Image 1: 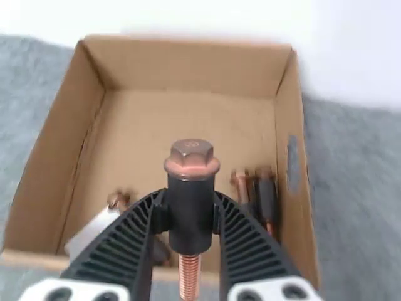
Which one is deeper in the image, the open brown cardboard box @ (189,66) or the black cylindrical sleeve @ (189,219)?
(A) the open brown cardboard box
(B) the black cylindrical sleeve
(A)

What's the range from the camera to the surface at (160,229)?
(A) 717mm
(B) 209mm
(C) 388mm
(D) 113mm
(D)

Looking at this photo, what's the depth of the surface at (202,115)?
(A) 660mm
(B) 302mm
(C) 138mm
(B)

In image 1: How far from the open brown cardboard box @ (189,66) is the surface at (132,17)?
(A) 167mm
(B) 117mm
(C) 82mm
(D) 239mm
(C)

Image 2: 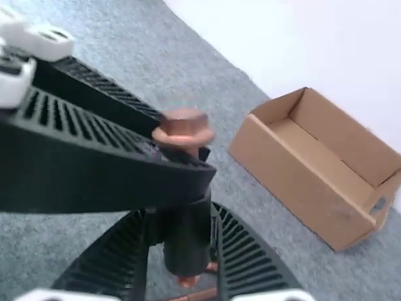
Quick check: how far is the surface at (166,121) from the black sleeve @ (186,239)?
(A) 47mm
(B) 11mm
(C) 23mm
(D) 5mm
(A)

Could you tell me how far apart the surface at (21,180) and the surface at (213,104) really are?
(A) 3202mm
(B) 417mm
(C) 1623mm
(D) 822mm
(B)

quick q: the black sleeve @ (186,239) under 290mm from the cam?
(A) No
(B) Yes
(B)

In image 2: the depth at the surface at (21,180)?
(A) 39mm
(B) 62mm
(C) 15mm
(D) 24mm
(B)

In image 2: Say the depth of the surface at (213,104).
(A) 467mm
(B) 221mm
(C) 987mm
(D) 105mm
(A)

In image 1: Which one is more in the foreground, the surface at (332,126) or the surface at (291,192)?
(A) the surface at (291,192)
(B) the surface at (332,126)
(A)

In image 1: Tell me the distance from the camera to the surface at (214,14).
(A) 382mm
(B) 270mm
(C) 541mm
(B)

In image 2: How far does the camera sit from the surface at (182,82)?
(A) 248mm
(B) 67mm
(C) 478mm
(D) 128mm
(C)

